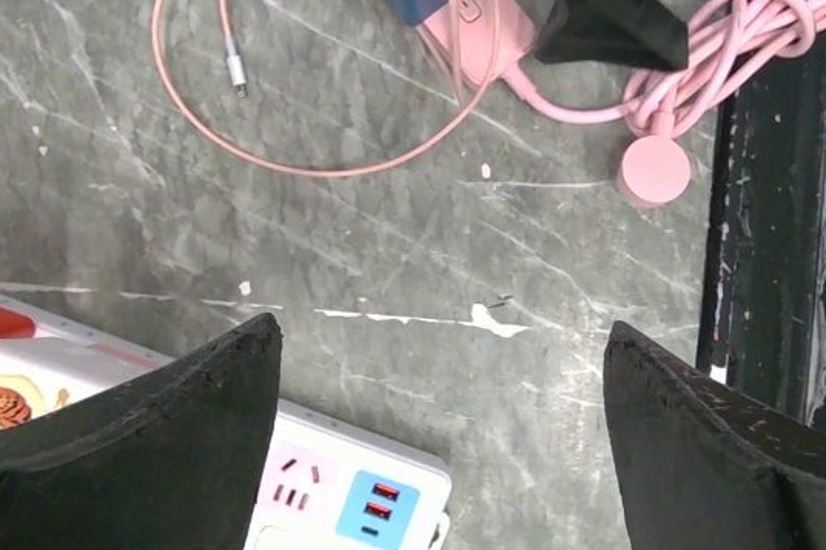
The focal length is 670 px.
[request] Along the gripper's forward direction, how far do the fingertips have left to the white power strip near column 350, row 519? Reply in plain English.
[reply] In the pointing direction, the distance still to close between the jaws and the white power strip near column 350, row 519 is 2.2 centimeters.
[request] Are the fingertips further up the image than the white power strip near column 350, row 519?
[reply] Yep.
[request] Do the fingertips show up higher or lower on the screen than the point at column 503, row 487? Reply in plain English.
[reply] In the image, the fingertips appear higher than the point at column 503, row 487.
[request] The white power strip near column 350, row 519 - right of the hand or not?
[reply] nope
